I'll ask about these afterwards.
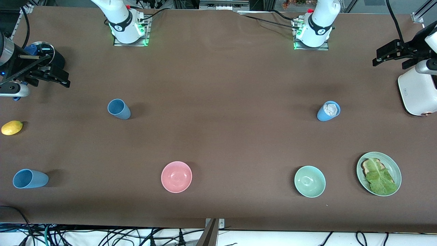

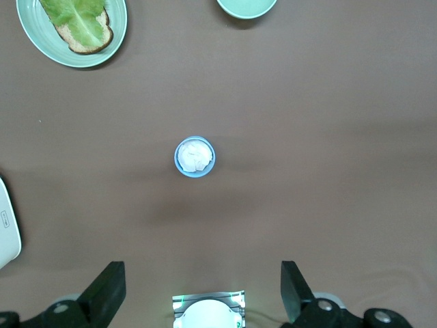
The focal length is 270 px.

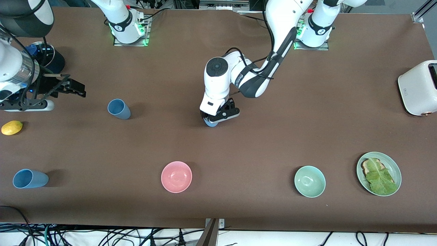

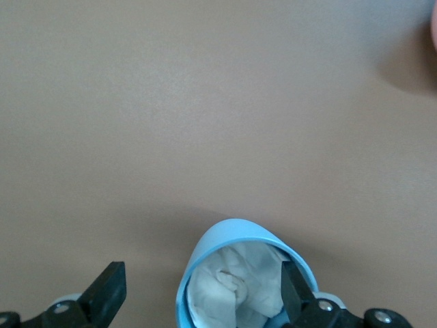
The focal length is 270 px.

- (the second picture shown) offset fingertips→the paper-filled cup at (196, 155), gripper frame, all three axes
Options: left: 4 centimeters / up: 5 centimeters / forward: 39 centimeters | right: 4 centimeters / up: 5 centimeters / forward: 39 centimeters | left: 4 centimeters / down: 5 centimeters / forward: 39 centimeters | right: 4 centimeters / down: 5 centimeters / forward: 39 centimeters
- left: 4 centimeters / up: 5 centimeters / forward: 39 centimeters
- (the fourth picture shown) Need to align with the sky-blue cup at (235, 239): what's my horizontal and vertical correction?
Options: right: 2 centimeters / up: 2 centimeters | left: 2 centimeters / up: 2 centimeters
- right: 2 centimeters / up: 2 centimeters
